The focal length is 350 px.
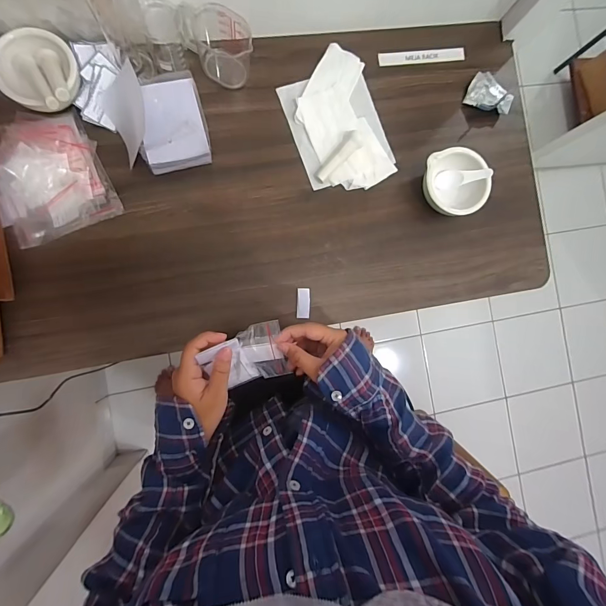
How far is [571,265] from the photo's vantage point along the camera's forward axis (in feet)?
5.195

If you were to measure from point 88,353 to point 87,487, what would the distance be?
0.740 m

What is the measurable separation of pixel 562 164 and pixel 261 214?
137.0 cm

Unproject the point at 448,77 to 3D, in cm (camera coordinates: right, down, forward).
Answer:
(23.9, -37.2, 58.0)

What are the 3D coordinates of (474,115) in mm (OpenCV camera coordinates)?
(283, -309, 582)

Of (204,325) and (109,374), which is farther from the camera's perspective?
(109,374)

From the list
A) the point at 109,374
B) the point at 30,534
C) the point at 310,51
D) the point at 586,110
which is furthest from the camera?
the point at 586,110

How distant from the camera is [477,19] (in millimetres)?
570

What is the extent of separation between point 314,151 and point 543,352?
57.52 inches

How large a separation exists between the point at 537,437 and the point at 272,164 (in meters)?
1.686

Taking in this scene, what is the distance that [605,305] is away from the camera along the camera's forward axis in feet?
4.675

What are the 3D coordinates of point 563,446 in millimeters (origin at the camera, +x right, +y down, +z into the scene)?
(1113, 614, 1504)

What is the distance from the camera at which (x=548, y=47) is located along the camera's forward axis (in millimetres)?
1579

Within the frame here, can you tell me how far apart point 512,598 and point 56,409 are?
0.944 m

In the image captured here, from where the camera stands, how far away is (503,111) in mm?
571

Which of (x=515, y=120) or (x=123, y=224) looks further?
(x=515, y=120)

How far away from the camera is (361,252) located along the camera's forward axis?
21.68 inches

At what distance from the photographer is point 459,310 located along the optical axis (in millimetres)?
1463

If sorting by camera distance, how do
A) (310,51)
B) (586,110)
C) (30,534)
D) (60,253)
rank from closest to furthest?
(60,253)
(310,51)
(30,534)
(586,110)

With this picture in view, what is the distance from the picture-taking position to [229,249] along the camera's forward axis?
526mm

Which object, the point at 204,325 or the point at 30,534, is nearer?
the point at 204,325

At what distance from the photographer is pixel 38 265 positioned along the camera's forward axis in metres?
0.475

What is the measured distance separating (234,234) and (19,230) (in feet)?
0.921
